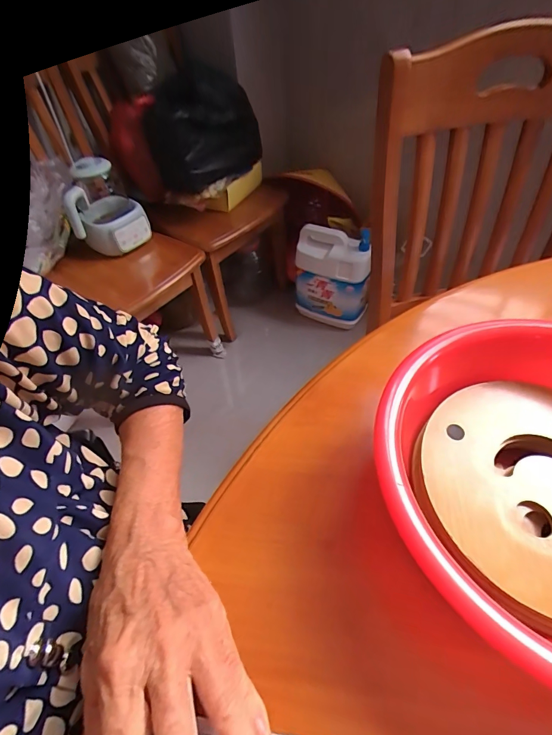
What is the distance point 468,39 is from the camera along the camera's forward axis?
54.8 cm

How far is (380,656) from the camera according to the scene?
222mm

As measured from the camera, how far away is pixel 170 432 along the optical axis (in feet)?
1.032

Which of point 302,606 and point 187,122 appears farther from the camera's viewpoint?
point 187,122

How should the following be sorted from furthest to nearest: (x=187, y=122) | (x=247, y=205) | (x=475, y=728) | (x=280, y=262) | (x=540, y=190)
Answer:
1. (x=280, y=262)
2. (x=247, y=205)
3. (x=187, y=122)
4. (x=540, y=190)
5. (x=475, y=728)

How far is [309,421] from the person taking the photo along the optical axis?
332mm

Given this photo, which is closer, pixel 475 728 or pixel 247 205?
pixel 475 728

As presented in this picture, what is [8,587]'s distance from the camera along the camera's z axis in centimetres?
19.6

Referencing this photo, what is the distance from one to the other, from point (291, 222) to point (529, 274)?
3.204 ft

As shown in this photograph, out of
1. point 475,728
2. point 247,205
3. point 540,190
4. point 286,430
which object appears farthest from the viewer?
point 247,205

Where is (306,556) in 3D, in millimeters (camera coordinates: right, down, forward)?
(21, 130, 259)

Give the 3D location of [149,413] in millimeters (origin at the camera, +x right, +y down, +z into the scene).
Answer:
(-105, 38, 313)

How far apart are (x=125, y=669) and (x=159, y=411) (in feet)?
0.575

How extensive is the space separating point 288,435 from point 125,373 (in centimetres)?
15.1

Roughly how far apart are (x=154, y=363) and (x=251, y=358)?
1.144 metres

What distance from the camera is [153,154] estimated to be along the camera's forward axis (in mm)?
1133

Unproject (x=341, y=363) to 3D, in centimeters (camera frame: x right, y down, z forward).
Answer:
(6.6, -0.4, 37.6)

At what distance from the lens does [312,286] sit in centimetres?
134.8

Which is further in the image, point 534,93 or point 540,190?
point 540,190

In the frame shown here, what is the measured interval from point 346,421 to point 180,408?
0.148 meters

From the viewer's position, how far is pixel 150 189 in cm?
119.2

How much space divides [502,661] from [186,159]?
48.39 inches

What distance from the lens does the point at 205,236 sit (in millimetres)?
1130
